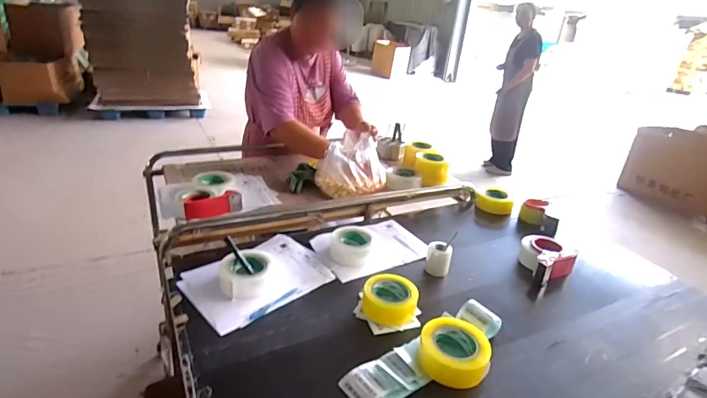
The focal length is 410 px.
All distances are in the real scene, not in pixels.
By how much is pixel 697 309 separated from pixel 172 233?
1.298 meters

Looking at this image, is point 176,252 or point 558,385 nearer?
point 558,385

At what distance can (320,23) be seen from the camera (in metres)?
1.630

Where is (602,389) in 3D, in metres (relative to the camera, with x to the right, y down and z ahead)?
(0.458, 0.350, 0.751)

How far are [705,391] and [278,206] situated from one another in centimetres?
99.5

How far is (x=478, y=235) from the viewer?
1223 mm

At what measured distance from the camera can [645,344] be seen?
2.851 ft

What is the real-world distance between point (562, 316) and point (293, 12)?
4.368 feet

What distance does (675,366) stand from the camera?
2.625 ft

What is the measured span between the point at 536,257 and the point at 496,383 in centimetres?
43.4

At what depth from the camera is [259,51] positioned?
147.2 centimetres

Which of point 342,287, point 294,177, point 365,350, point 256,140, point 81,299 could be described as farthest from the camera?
point 81,299

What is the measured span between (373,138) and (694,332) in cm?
99.4

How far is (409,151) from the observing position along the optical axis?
160.6 centimetres

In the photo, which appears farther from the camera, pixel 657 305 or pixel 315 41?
pixel 315 41

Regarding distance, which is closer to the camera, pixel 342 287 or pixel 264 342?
pixel 264 342

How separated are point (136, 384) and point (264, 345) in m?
1.087

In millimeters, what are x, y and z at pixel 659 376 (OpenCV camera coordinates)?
(581, 337, 774)

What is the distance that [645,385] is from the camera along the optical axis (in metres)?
0.755

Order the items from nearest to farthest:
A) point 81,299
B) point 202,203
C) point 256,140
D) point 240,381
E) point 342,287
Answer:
point 240,381 → point 342,287 → point 202,203 → point 256,140 → point 81,299

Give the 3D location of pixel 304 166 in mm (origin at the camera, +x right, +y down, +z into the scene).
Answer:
(-169, -112, 1399)

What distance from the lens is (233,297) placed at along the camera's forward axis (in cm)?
87.0

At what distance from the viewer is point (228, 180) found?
4.241 feet
